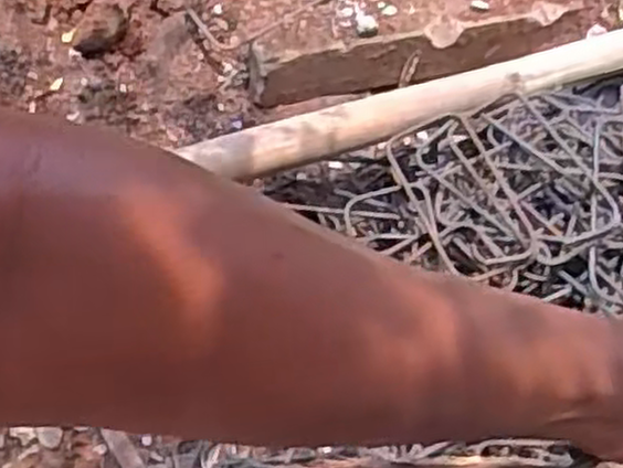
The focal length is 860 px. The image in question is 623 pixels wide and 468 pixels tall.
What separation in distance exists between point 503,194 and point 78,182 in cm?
107.4

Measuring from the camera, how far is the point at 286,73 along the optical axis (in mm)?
1306

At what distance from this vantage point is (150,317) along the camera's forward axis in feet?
0.761

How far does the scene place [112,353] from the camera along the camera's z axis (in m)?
0.232

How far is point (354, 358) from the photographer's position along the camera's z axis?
0.272 metres

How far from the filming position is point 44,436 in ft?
3.689

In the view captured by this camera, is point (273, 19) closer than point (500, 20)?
Yes

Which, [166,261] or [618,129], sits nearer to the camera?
[166,261]

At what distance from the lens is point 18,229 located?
0.204m

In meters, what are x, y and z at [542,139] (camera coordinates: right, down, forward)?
(0.334, -0.137, 1.261)

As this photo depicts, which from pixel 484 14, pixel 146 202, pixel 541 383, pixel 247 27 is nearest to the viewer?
pixel 146 202

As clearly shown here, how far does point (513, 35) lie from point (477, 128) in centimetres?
36.5

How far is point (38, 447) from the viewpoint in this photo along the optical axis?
1.119 m

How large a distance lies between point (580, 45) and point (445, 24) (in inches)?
8.71

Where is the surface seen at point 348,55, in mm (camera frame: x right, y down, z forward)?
(57, -278, 1345)

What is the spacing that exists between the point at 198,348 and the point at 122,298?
0.091ft

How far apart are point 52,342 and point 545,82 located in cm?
123.9

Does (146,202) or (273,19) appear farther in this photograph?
(273,19)

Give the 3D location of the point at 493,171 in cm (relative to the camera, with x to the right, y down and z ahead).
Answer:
(25.8, -8.9, 123.7)

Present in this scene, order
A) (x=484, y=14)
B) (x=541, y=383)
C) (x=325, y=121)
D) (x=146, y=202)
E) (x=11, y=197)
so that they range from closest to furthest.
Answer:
(x=11, y=197) → (x=146, y=202) → (x=541, y=383) → (x=325, y=121) → (x=484, y=14)

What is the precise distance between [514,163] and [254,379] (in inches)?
40.24

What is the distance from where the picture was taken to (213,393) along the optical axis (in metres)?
0.258

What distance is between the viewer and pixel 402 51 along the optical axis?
140.7cm
